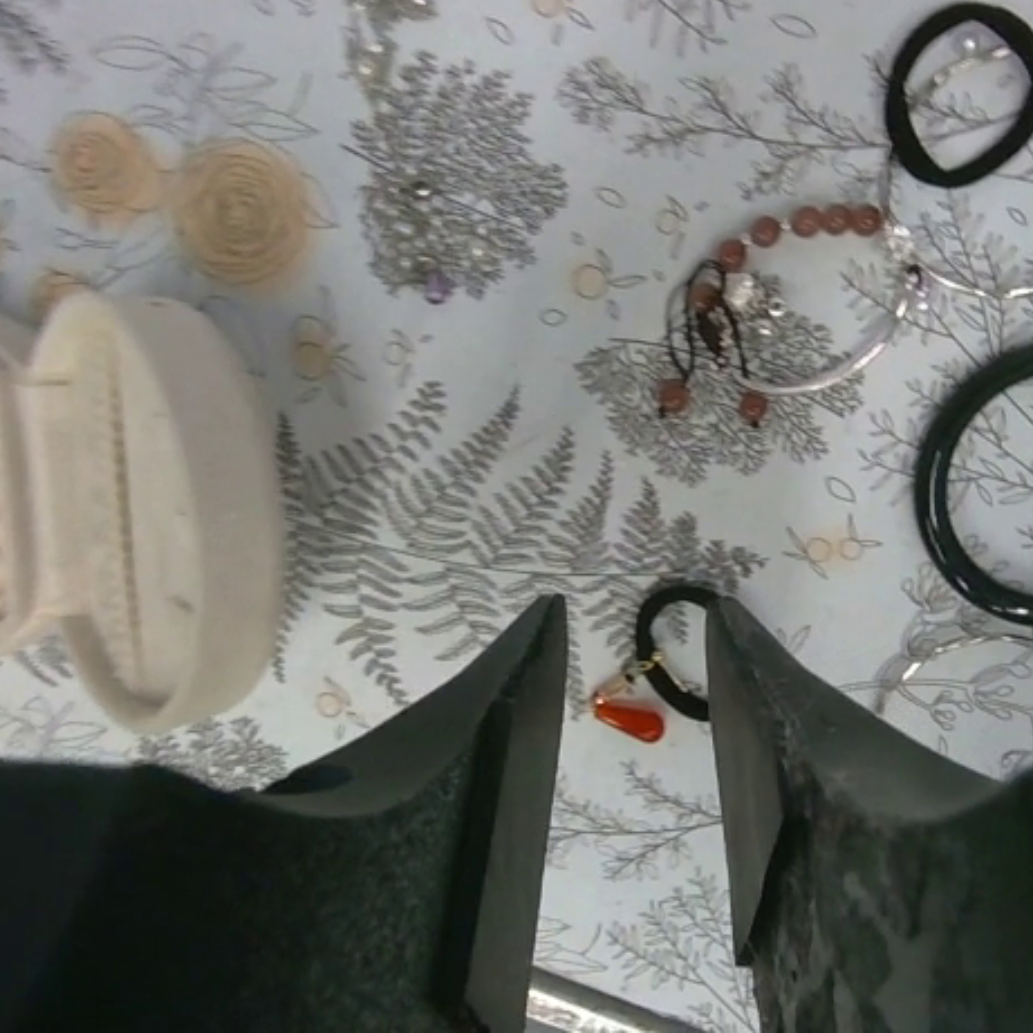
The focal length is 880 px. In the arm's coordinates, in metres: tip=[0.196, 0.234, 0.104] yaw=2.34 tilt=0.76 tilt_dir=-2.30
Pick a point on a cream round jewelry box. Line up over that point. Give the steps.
Cream round jewelry box: at (99, 494)
Spot straight below the gripper: (667, 532)
Offset right in the picture ≈ -0.138 m
Offset up in the picture ≈ 0.014 m
Picture right, in the arm's axes = (cos(yaw), sin(yaw)) = (cos(2.34), sin(2.34)) = (-0.696, 0.718)
Picture up, in the arm's axes = (-sin(yaw), cos(yaw)) = (-0.718, -0.696)
Move = offset right × picture right + offset up × picture up = -0.138 × (-0.696, 0.718) + 0.014 × (-0.718, -0.696) = (0.086, -0.109) m
New position = tip + move = (0.196, 0.234) + (0.086, -0.109) = (0.282, 0.125) m
Distance to move = √(0.086² + (-0.109)²) = 0.139 m
Lined up to begin with (within 0.02 m)? 0.139 ≥ 0.02, so no
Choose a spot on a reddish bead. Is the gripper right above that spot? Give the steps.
Reddish bead: at (731, 254)
Spot straight below the gripper: (667, 532)
Offset right in the picture ≈ 0.017 m
Offset up in the picture ≈ 0.074 m
Picture right, in the arm's axes = (cos(yaw), sin(yaw)) = (cos(2.34), sin(2.34)) = (-0.696, 0.718)
Picture up, in the arm's axes = (-sin(yaw), cos(yaw)) = (-0.718, -0.696)
Move = offset right × picture right + offset up × picture up = 0.017 × (-0.696, 0.718) + 0.074 × (-0.718, -0.696) = (-0.065, -0.039) m
New position = tip + move = (0.196, 0.234) + (-0.065, -0.039) = (0.131, 0.195) m
Distance to move = √((-0.065)² + (-0.039)²) = 0.076 m
Lined up (within 0.02 m)? 0.076 ≥ 0.02, so no
